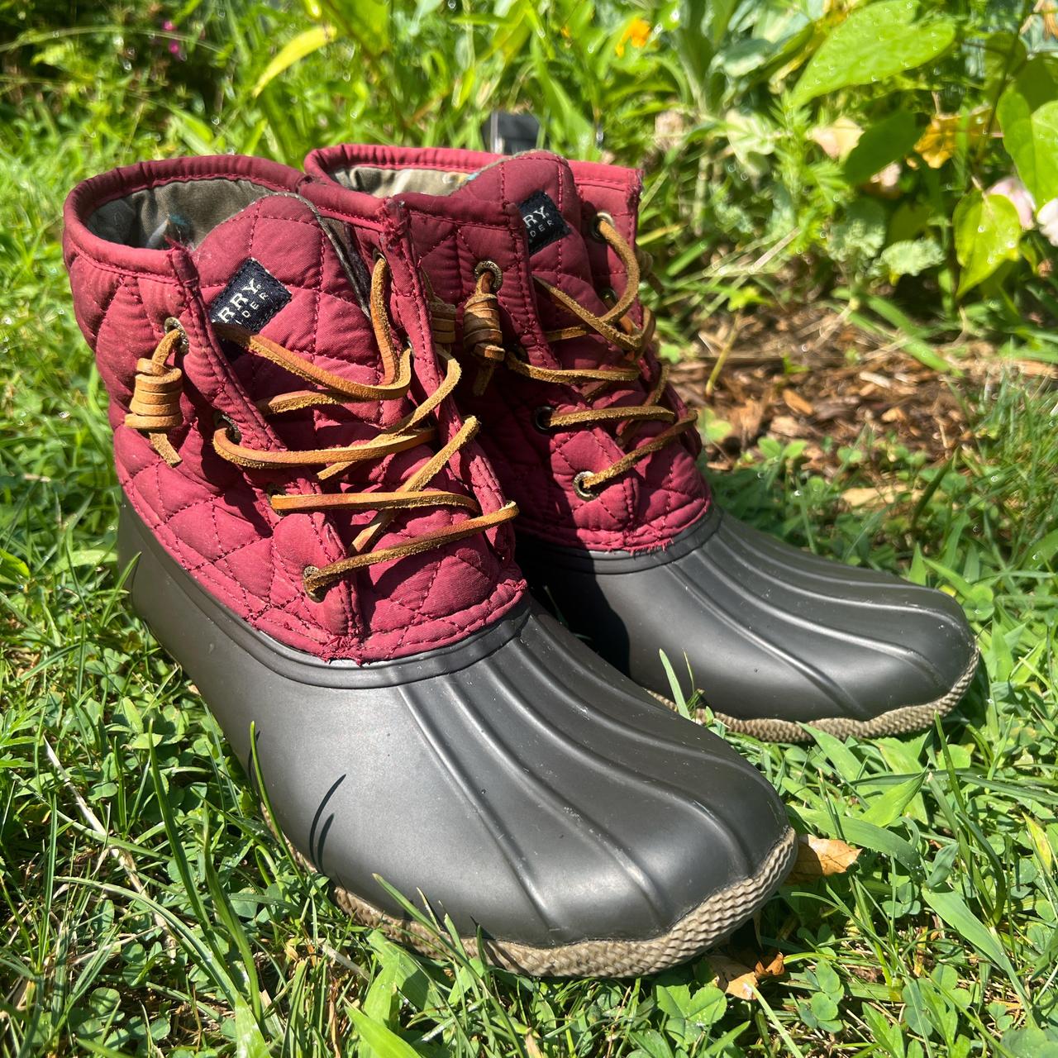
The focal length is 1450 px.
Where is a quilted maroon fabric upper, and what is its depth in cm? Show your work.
Pixel: (234, 381)
Edge pixels: (136, 169), (416, 652)
Size in the image = sqrt((416 - 136)**2 + (652 - 169)**2) = 558 px
Real size ~ 15.0 cm
Depth = focal length * real size / size in the image = 1450 * 15.0 / 558 = 39.0 cm
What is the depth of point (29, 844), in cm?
40.2
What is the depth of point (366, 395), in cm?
38.2
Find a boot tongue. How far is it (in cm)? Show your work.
Pixel: (291, 301)
Edge pixels: (240, 212), (374, 423)
Size in the image = sqrt((374 - 240)**2 + (423 - 212)**2) = 250 px
Real size ~ 6.6 cm
Depth = focal length * real size / size in the image = 1450 * 6.6 / 250 = 38.3 cm
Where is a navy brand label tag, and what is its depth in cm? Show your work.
Pixel: (250, 297)
Edge pixels: (212, 321), (278, 279)
Size in the image = sqrt((278 - 212)**2 + (321 - 279)**2) = 78 px
Real size ~ 2.0 cm
Depth = focal length * real size / size in the image = 1450 * 2.0 / 78 = 37.2 cm
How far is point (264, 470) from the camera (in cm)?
38.5
